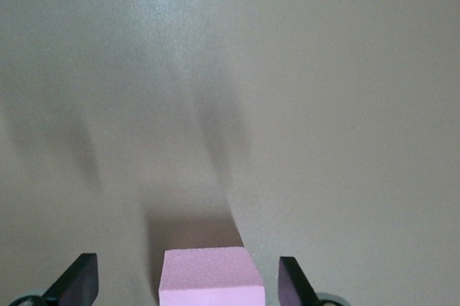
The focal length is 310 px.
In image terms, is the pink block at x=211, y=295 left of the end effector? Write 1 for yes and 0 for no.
0
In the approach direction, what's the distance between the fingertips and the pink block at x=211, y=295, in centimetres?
About 0.6 cm.
